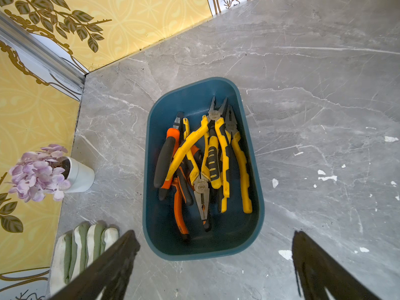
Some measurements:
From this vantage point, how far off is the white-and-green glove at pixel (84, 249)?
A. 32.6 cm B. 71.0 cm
A. 32.6 cm
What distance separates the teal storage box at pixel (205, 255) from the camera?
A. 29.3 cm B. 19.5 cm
B. 19.5 cm
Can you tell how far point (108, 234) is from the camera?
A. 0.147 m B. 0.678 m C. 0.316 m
C. 0.316 m
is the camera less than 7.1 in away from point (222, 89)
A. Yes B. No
B. No
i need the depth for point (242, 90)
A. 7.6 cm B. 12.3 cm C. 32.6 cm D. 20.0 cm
C. 32.6 cm
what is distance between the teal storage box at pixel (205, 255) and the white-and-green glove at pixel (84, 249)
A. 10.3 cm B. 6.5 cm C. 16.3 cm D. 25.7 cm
D. 25.7 cm
